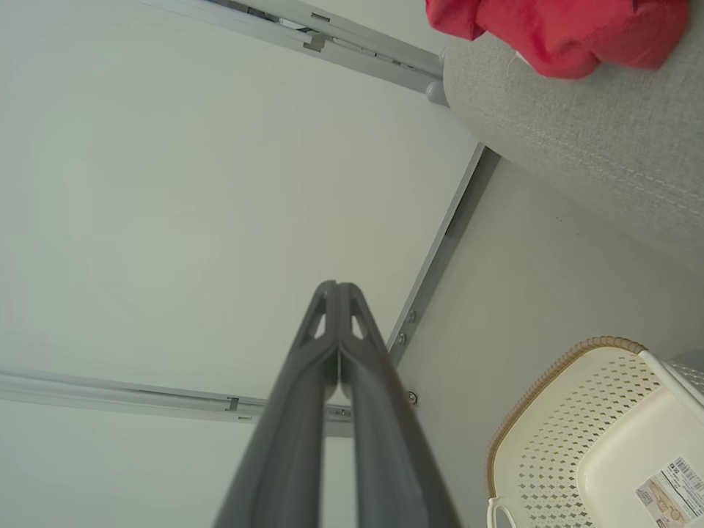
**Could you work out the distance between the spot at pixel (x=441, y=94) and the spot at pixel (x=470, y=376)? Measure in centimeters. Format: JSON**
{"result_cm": 60.8}

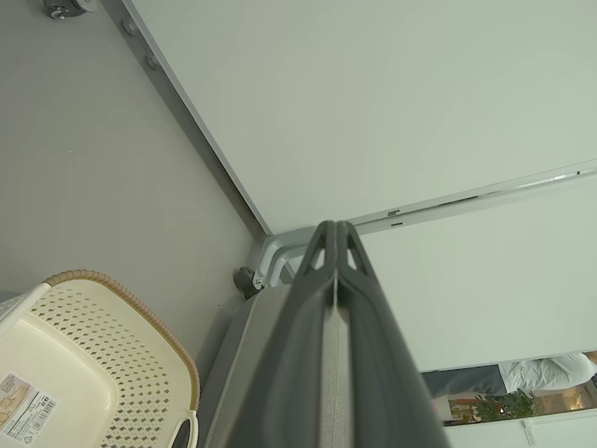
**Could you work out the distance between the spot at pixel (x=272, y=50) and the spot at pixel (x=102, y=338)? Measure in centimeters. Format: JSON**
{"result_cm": 63.1}

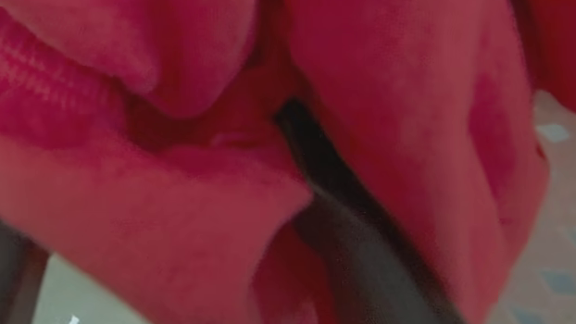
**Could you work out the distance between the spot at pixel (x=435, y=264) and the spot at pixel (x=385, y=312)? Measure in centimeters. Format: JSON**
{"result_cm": 1.4}

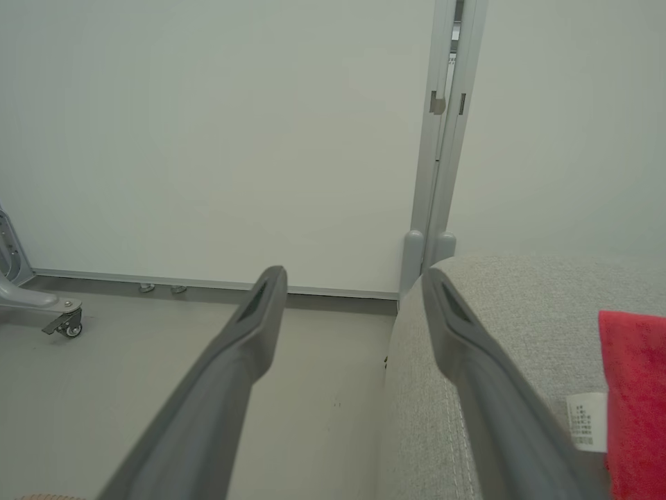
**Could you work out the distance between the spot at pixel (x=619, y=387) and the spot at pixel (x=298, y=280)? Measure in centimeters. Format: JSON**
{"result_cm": 68.2}

